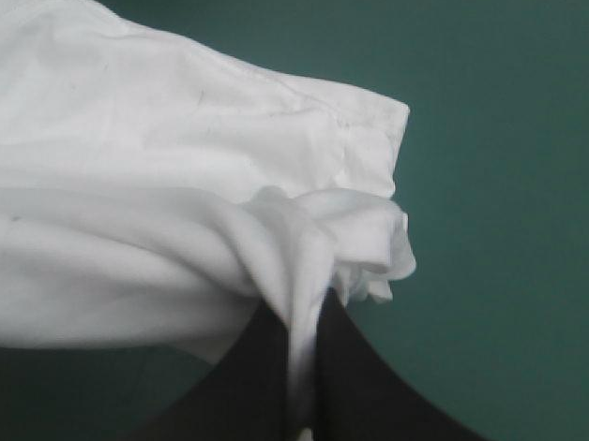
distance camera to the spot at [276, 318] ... 10.0 cm
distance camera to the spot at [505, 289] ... 27.5 cm
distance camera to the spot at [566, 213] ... 28.2 cm
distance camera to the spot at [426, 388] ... 26.7 cm
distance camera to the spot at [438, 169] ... 28.0 cm
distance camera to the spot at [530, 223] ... 28.0 cm
